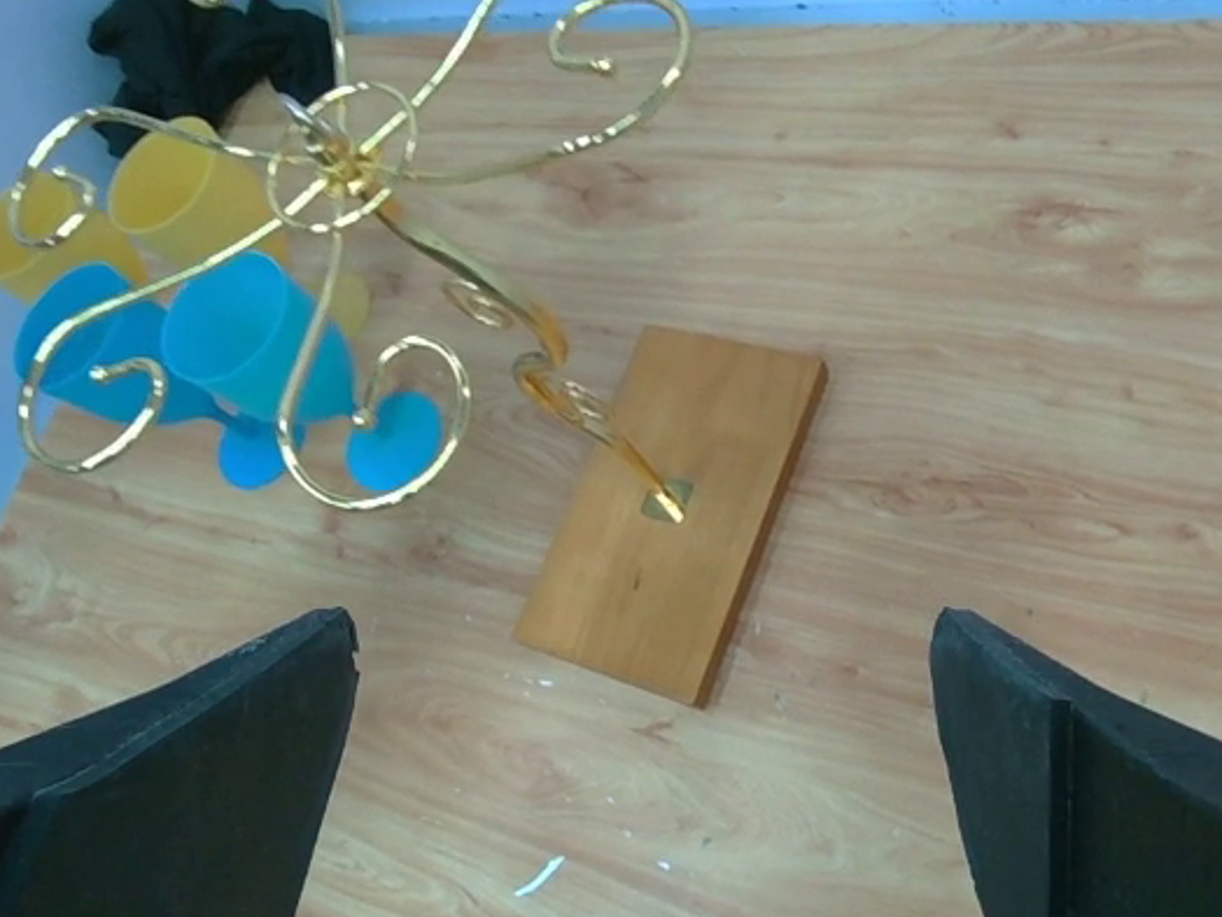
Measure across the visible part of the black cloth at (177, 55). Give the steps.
Actual span ≈ 19.2 cm
Edge pixels: (93, 48), (332, 68)
Apparent span = √((332 − 93)² + (68 − 48)²) = 240 px
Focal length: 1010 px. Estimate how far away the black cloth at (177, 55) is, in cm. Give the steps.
Distance = focal length × actual span ÷ apparent span = 1010 × 19.2 ÷ 240 = 80.8 cm
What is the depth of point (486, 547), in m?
0.631
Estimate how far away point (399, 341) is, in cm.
69.6
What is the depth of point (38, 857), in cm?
7.6
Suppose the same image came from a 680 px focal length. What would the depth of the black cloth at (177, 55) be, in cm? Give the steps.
Distance = focal length × actual span ÷ apparent span = 680 × 19.2 ÷ 240 = 54.4 cm
